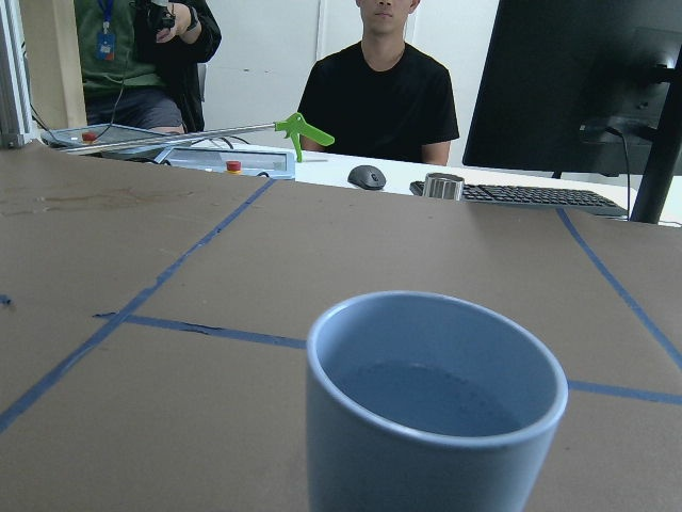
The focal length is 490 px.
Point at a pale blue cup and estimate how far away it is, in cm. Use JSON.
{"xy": [437, 404], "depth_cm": 18.9}
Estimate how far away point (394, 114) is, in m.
1.503
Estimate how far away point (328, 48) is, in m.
2.438
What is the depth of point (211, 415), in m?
0.266
